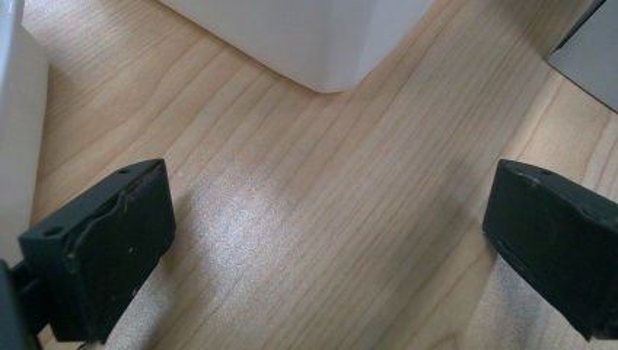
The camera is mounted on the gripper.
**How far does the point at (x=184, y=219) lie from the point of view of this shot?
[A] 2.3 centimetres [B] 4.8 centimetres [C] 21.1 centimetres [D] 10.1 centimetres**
[D]

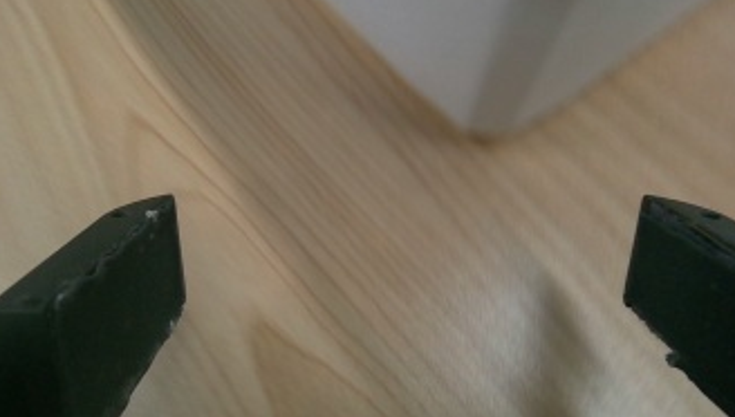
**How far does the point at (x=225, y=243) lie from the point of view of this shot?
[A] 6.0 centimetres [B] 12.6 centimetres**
[B]

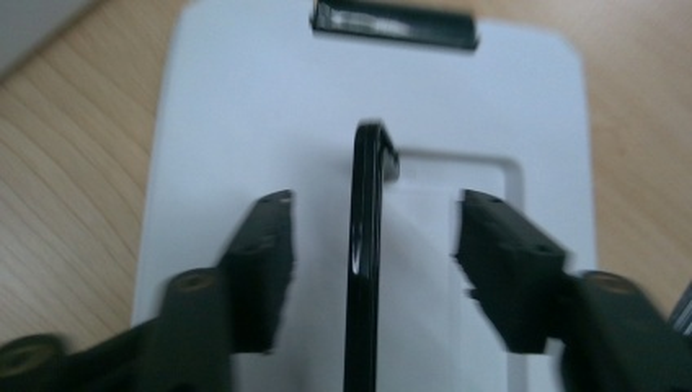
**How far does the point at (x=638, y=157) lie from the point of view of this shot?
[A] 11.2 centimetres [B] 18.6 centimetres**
[B]

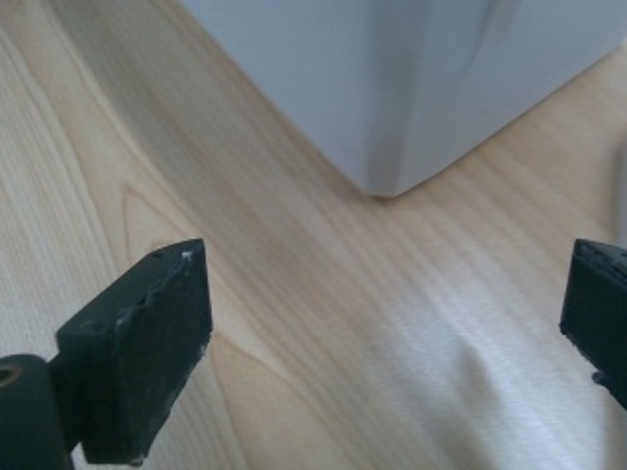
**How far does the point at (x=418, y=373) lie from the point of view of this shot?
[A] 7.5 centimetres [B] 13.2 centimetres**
[B]

